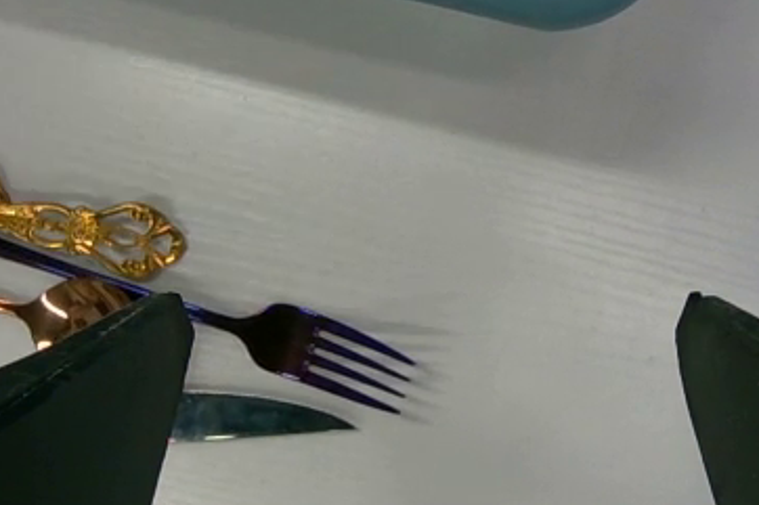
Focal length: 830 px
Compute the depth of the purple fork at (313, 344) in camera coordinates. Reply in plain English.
Seen from the camera, the purple fork at (313, 344) lies at a depth of 27.7 cm.
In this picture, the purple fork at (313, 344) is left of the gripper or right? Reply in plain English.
From the hand's current position, the purple fork at (313, 344) is to the left.
